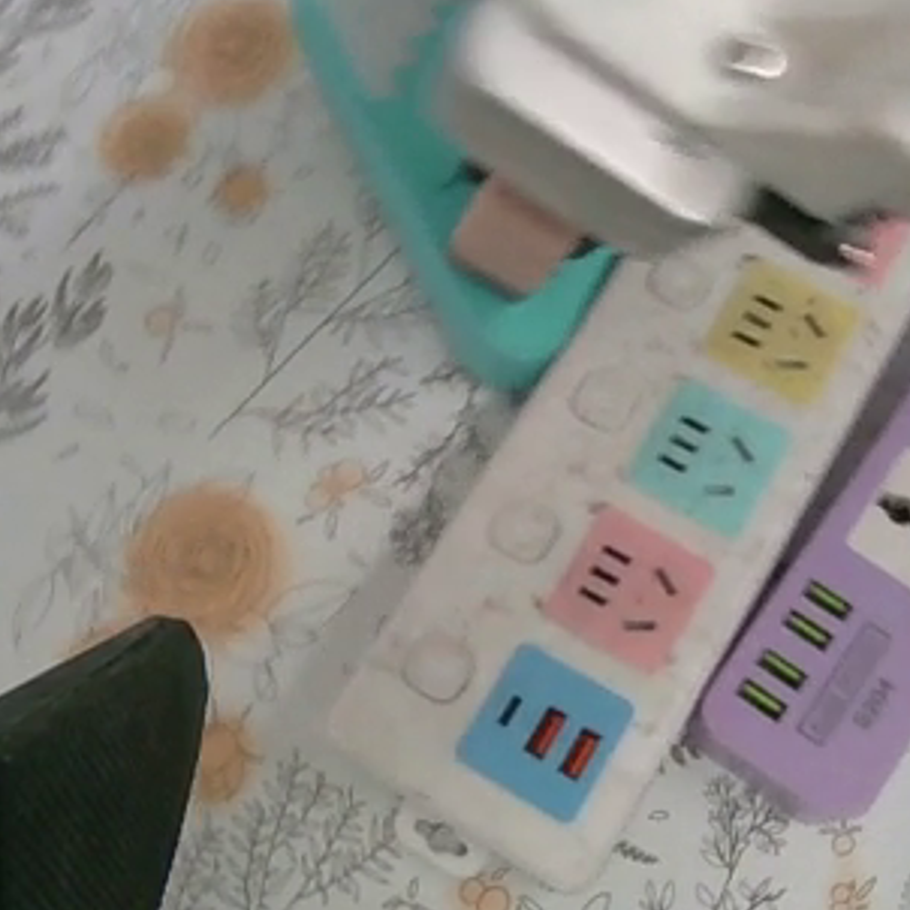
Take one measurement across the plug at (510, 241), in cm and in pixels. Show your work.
Physical span ≈ 2.6 cm
Endpoints: (464, 211), (552, 269)
Span in pixels = √((552 − 464)² + (269 − 211)²) = 105 px
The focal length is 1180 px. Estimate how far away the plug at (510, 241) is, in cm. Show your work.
Depth = focal length × physical span ÷ span in pixels = 1180 × 2.6 ÷ 105 = 29.2 cm
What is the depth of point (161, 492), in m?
0.344
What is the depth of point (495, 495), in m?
0.312
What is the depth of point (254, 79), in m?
0.384
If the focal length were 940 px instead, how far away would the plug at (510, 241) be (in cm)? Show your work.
Depth = focal length × physical span ÷ span in pixels = 940 × 2.6 ÷ 105 = 23.3 cm
